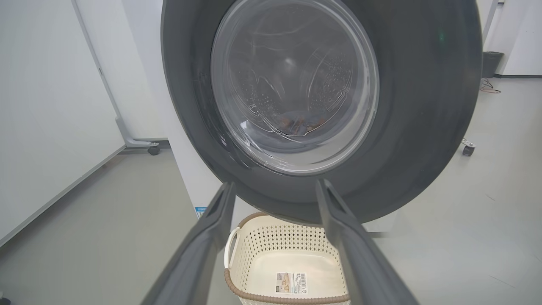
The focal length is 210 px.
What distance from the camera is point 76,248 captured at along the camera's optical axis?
67.1cm

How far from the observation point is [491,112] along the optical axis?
1495mm

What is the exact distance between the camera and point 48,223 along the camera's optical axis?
0.773 m

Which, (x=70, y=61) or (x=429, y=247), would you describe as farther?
(x=70, y=61)

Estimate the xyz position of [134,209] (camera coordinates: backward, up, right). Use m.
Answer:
(-0.827, -0.190, -0.560)

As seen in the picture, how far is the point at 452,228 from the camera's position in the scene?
2.145ft

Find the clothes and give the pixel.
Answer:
[298, 123]

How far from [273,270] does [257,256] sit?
0.204 feet

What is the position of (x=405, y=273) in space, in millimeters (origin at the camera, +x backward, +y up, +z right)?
(-542, -295, 358)

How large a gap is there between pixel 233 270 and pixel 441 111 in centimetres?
47.1

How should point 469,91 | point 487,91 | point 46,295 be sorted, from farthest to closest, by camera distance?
point 487,91 > point 46,295 > point 469,91

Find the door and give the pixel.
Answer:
(423, 106)

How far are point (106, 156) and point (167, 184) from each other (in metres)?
0.448

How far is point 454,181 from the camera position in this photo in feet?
2.819

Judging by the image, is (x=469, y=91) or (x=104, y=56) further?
(x=104, y=56)

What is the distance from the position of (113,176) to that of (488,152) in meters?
1.946

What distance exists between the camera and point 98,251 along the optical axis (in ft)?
2.170

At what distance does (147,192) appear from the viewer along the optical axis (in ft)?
2.999

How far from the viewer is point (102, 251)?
0.658 meters
